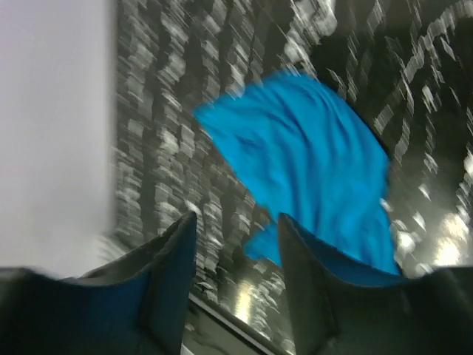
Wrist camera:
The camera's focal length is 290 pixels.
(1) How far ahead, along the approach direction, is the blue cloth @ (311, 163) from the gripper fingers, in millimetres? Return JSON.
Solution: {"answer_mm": 173}
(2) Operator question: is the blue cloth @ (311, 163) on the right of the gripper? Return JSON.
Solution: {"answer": true}
